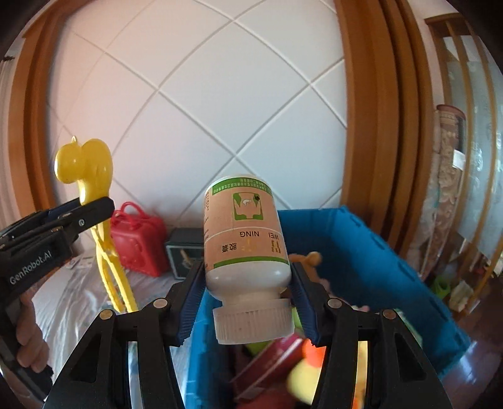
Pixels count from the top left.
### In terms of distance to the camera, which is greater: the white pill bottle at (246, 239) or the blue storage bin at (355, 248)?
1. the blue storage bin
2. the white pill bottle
1

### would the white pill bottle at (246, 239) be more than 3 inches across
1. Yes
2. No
2

